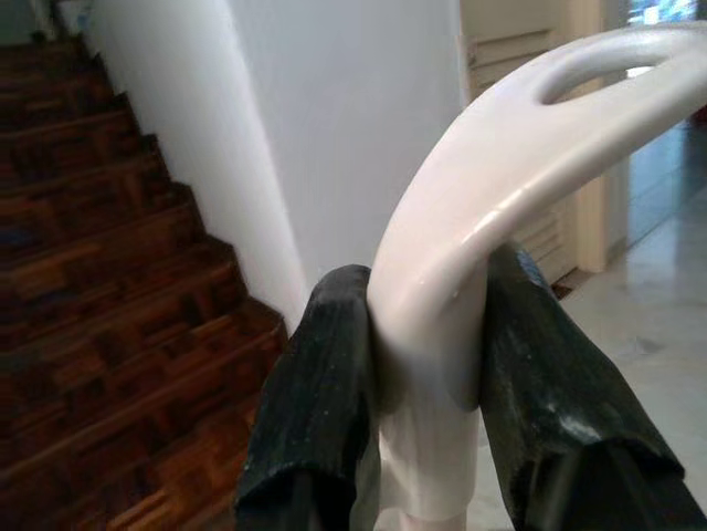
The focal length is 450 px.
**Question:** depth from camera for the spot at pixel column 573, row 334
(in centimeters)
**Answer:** roughly 6.7 centimeters

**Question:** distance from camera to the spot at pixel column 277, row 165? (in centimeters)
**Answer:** roughly 87.5 centimeters

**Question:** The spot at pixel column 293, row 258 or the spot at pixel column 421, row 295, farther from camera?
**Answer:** the spot at pixel column 293, row 258

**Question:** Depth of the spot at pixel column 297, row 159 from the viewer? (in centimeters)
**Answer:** roughly 89.4 centimeters

